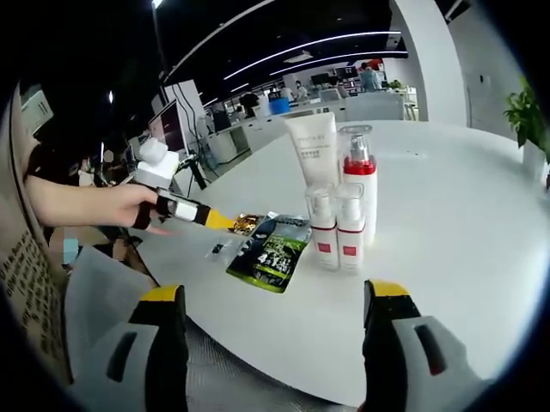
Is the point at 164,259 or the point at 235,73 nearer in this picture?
the point at 164,259

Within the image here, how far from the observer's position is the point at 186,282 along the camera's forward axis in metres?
0.276

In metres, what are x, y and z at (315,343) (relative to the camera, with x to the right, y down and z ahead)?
(0.045, 0.148, 0.147)

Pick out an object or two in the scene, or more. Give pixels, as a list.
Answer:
- round white table [447,223]

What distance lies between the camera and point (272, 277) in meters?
0.241

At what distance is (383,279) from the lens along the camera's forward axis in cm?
18.1

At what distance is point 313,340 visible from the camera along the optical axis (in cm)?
15.1

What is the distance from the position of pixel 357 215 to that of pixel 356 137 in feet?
0.268

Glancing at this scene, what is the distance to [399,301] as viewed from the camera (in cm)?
6.6

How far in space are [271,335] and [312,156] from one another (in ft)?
0.712

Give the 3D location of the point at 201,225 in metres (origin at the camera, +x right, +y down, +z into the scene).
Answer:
(-0.185, 0.052, 0.434)

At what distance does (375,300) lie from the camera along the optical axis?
0.245 feet

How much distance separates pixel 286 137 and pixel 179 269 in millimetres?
879

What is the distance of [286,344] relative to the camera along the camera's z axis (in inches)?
6.10

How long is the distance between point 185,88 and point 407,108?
4453mm

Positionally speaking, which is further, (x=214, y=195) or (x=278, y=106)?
(x=278, y=106)

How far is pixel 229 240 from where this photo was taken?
1.139 ft

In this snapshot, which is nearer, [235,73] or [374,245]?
[374,245]
